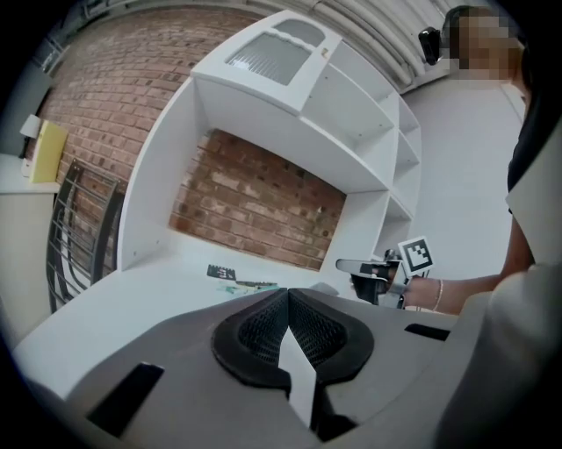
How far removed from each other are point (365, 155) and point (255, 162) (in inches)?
20.61

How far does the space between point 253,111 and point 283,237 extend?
0.518 meters

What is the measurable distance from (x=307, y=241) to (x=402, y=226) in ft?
1.645

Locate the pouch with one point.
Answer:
(251, 286)

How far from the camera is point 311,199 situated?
667mm

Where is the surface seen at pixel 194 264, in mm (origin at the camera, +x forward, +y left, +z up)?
(407, 320, -147)

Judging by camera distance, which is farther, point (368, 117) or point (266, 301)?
point (368, 117)

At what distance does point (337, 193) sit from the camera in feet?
2.353

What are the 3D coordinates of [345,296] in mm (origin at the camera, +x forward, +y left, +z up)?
(435, -227, -277)

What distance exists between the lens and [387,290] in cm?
19.5

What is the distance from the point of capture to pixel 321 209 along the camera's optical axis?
696 mm

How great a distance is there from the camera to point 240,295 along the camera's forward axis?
1.192ft

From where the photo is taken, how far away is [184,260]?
397 mm

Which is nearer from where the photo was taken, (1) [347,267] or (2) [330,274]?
(1) [347,267]

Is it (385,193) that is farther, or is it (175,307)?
(385,193)

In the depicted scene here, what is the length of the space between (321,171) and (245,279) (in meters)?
0.520

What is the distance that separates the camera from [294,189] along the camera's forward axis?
63.1cm

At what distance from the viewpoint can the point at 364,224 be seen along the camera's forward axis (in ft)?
1.576
